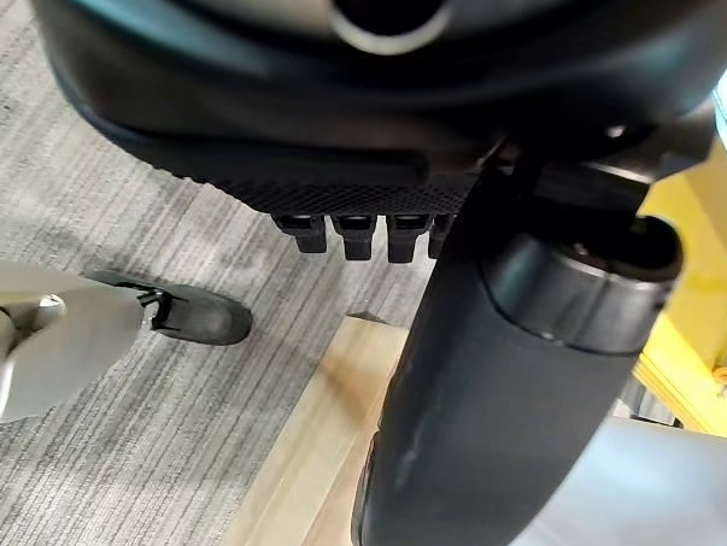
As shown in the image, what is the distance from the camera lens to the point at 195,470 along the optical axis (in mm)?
497

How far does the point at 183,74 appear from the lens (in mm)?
47

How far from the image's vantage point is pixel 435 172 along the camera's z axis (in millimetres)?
64

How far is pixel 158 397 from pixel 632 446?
0.52m

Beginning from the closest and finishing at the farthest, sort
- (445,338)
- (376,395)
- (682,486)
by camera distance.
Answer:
(445,338)
(682,486)
(376,395)

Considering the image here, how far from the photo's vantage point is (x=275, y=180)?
6.9 cm

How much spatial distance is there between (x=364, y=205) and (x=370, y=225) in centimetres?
7.1

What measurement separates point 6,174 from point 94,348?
32.9 cm

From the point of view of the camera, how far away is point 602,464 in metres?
0.27

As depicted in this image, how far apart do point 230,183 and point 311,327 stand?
0.48 m

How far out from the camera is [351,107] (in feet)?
0.16

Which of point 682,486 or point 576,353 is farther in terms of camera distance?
point 682,486

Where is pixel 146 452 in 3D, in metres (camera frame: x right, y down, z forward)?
(-0.279, 0.232, 0.482)

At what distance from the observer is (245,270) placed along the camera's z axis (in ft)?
1.71

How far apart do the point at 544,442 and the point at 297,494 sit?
17.24 inches

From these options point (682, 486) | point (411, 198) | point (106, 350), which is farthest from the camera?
point (106, 350)

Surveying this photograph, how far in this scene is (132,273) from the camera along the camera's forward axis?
48.1 cm

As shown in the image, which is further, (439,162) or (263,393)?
(263,393)

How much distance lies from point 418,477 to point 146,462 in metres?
0.54

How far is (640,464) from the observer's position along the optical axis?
0.25 metres

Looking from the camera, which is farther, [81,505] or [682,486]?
[81,505]

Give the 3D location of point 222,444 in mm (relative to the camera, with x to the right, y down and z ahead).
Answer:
(-193, 235, 507)

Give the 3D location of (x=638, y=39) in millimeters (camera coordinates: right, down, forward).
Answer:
(30, -25, 39)
